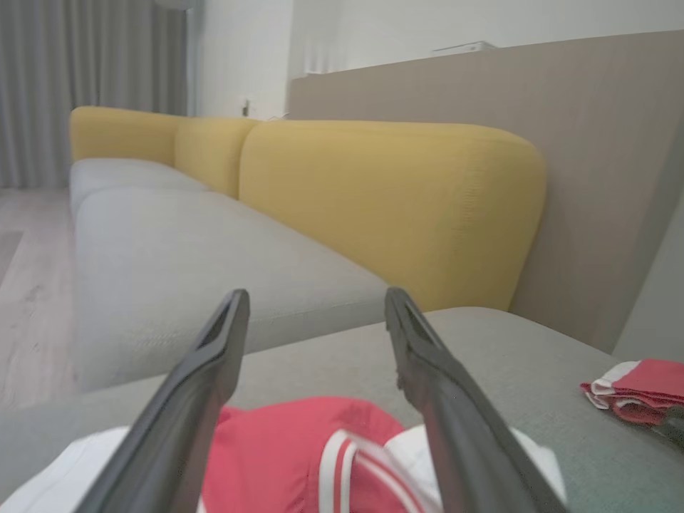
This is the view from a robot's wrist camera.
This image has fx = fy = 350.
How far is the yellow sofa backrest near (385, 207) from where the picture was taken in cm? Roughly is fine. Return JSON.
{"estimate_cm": 82}
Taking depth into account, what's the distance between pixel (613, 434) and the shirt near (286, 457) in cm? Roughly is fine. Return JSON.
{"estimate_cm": 33}
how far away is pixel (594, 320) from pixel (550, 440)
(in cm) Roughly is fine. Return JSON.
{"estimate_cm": 58}
